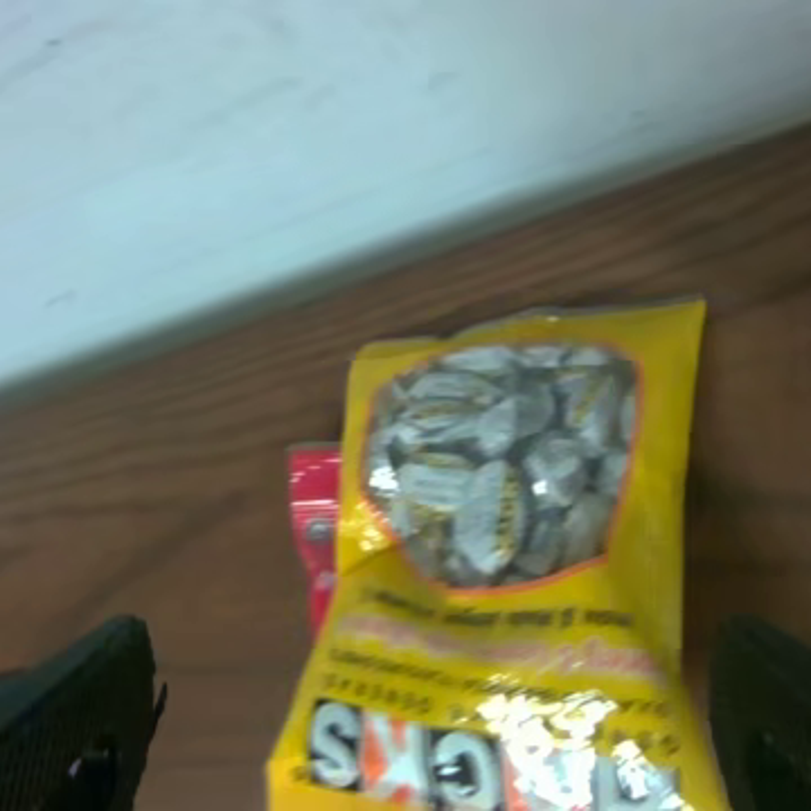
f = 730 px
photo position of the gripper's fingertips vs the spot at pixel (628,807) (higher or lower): Higher.
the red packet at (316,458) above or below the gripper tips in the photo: Above.
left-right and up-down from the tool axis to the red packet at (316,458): Left: 3.5 cm, down: 4.4 cm.
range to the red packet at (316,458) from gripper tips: 14.7 cm.
